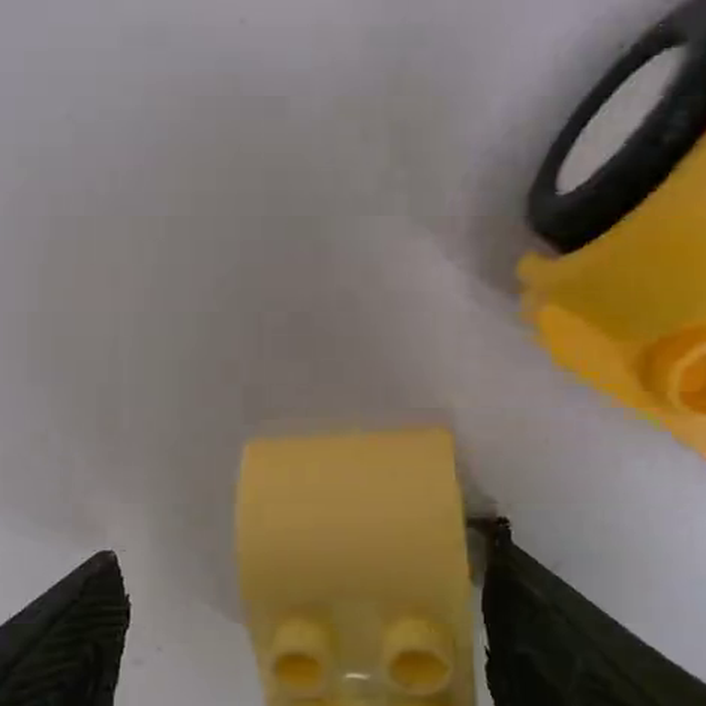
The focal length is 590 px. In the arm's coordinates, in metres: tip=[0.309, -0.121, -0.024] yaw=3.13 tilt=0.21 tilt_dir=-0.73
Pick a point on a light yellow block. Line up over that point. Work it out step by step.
Light yellow block: pixel (351, 517)
Spot straight below the gripper: (303, 577)
Offset right in the image ≈ 0.009 m
Offset up in the image ≈ 0.021 m
Image right, in the arm's axes = (cos(yaw), sin(yaw)) = (cos(3.13), sin(3.13)) = (-1.000, 0.012)
Image up, in the arm's axes = (-sin(yaw), cos(yaw)) = (-0.012, -1.000)
Move = offset right · image right + offset up · image up = 0.009 · (-1.000, 0.012) + 0.021 · (-0.012, -1.000) = (-0.009, -0.021) m
Target = tip + move = (0.309, -0.121) + (-0.009, -0.021) = (0.300, -0.142) m
Length of the move = √((-0.009)² + (-0.021)²) = 0.023 m
Already lined up (within 0.02 m)? 0.023 ≥ 0.02, so no
